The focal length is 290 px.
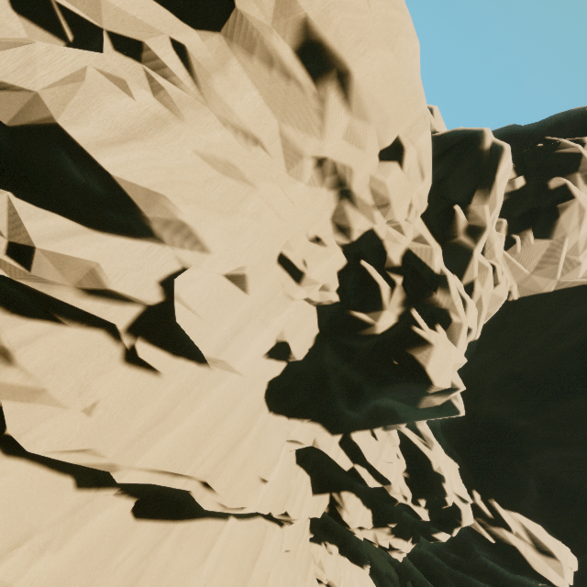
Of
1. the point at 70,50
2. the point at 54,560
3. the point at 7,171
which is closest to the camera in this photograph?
the point at 70,50

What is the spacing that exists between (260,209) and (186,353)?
404 cm

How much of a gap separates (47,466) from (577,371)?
26.4m

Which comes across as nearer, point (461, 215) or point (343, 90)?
point (343, 90)

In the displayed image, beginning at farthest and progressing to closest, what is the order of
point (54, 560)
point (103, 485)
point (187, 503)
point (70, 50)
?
point (187, 503) > point (103, 485) > point (54, 560) > point (70, 50)

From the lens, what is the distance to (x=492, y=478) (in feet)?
65.0

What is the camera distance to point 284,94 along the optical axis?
6.36m

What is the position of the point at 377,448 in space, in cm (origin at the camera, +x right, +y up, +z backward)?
(401, -743, -1402)

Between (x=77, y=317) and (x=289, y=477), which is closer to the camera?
(x=77, y=317)

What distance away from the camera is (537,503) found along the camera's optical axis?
67.1 ft

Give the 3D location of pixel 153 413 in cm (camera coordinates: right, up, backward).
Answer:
(-328, -281, -688)

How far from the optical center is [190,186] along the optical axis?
568 centimetres

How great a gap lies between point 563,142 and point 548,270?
7200mm

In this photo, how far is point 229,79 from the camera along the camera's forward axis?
573 centimetres

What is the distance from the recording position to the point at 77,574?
19.7 feet

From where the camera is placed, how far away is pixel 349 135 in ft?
25.7

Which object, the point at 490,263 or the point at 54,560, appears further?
the point at 490,263

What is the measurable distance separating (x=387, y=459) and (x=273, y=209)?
13124mm

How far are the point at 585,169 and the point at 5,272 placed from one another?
2449 cm

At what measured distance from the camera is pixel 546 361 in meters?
19.3

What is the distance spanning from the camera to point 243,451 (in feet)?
28.1

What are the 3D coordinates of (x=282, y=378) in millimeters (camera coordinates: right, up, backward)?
(-373, -2997, -10367)

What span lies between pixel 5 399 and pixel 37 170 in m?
4.41
